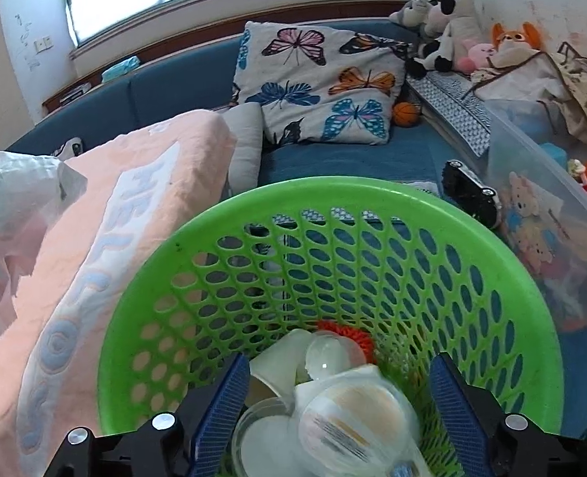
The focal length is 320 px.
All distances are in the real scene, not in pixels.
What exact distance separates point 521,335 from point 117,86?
147.1cm

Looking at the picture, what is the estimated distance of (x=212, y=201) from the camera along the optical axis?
35.7cm

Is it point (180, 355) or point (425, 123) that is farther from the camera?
point (425, 123)

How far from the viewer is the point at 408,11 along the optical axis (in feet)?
2.99

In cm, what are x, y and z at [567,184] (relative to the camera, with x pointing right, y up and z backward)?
(35.6, 8.7, -30.6)

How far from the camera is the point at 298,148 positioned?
963 mm

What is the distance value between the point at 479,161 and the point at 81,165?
840mm

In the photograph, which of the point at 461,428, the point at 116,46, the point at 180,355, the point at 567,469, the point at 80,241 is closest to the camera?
the point at 567,469

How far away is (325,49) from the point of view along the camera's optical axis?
0.94 m

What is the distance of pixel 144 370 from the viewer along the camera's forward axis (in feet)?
0.61

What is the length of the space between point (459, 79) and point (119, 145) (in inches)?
35.03

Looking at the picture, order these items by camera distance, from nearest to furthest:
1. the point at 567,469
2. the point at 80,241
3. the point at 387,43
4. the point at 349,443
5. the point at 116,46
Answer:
the point at 567,469 < the point at 349,443 < the point at 80,241 < the point at 387,43 < the point at 116,46

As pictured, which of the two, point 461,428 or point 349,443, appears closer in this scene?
point 461,428

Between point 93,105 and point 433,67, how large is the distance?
52.96 inches

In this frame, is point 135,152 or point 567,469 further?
point 135,152

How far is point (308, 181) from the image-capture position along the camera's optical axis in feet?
0.80

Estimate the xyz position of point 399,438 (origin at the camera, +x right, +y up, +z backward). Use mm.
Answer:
(66, -131, -172)

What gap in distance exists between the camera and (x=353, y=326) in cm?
33.6

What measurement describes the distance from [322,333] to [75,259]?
26.6 centimetres

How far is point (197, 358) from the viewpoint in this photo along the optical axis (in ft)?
0.80

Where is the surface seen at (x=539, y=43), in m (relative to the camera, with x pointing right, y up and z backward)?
(0.624, 0.564, -0.551)

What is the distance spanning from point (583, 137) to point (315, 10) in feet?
3.96

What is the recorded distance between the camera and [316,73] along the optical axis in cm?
96.2
